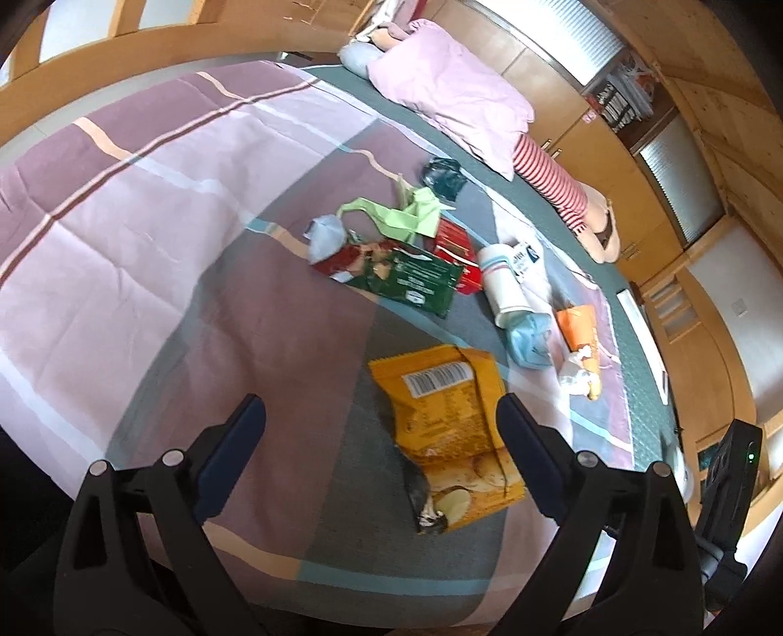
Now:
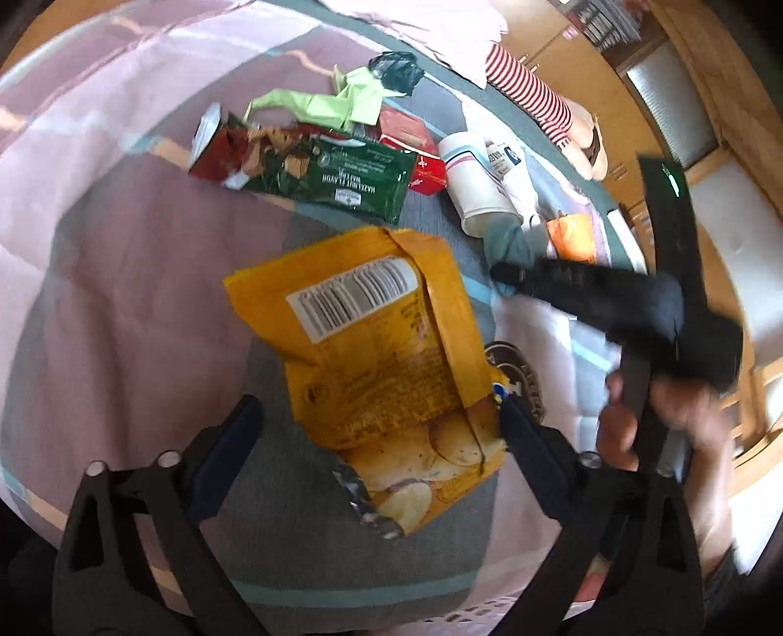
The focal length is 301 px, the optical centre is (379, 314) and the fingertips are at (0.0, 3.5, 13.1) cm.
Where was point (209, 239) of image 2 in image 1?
[323, 318]
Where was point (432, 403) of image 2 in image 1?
[476, 446]
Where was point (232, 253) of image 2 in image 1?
[340, 329]
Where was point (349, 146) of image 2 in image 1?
[419, 259]
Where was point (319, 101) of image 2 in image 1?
[394, 214]
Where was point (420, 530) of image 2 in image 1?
[455, 531]
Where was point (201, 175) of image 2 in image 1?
[319, 269]
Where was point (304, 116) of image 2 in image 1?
[382, 224]
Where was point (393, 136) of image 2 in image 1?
[445, 247]
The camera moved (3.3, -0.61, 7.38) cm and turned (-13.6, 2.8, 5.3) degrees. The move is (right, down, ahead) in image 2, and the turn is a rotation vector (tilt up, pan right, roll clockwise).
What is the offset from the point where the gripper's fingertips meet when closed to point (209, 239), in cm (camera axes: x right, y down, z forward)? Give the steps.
Same point in image 1: (323, 318)
Lens distortion: too large to triangulate
Depth ≈ 13.0 cm
Right of the camera ≈ -8.5 cm
Down from the camera ≈ -3.7 cm
From the fingertips = (right, down, depth) − fingertips = (-8.5, -3.7, 13.0) − (0.0, 3.5, 13.1) = (-8.5, -7.2, -0.1) cm
Is that point where the fingertips would close? no
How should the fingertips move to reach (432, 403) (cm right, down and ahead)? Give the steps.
Same point in image 1: (476, 446)
Lens distortion: too large to triangulate
Depth ≈ 10.3 cm
Right of the camera ≈ 1.9 cm
Down from the camera ≈ 3.2 cm
From the fingertips = (right, down, depth) − fingertips = (1.9, 3.2, 10.3) − (0.0, 3.5, 13.1) = (1.9, -0.3, -2.8) cm
Is that point where the fingertips would close? maybe
